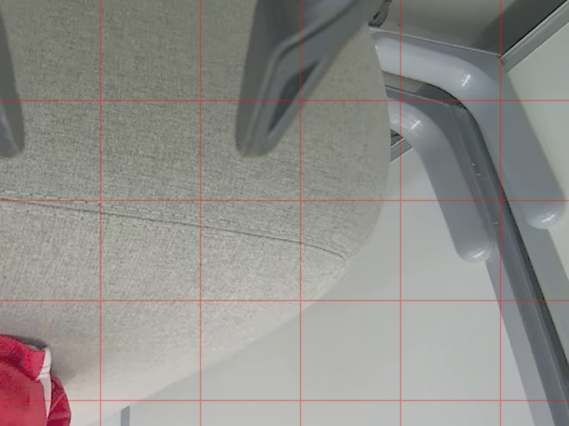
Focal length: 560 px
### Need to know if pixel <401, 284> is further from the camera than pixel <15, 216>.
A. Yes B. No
A

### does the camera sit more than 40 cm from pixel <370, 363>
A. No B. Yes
B

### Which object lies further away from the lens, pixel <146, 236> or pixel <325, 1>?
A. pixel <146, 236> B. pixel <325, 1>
A

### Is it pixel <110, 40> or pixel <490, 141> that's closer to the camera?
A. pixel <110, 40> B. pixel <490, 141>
A

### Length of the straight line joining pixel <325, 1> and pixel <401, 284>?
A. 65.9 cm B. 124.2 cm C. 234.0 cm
A

